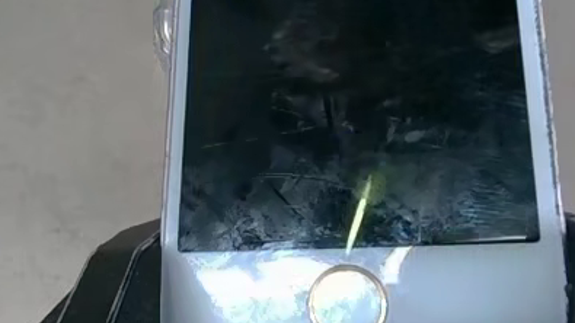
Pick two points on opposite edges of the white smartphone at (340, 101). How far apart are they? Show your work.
True size: about 5.4 cm
Edges: (169, 101), (548, 101)
Size in pixels = 548 - 169 = 379 px
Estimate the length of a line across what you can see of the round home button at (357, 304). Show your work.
True size: about 1.0 cm
Edges: (309, 304), (386, 304)
Size in pixels = 386 - 309 = 77 px
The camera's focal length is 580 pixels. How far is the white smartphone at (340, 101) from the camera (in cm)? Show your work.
Distance = focal length * true size / size in pixels = 580 * 5.4 / 379 = 8.3 cm
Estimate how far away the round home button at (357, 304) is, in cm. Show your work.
Distance = focal length * true size / size in pixels = 580 * 1.0 / 77 = 7.5 cm
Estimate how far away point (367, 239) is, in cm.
7.8
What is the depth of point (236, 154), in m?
0.083
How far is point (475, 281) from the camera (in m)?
0.075
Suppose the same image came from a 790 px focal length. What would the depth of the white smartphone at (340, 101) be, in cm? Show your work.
Distance = focal length * true size / size in pixels = 790 * 5.4 / 379 = 11.3 cm
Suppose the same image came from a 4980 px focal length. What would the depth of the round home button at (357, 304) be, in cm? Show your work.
Distance = focal length * true size / size in pixels = 4980 * 1.0 / 77 = 64.7 cm
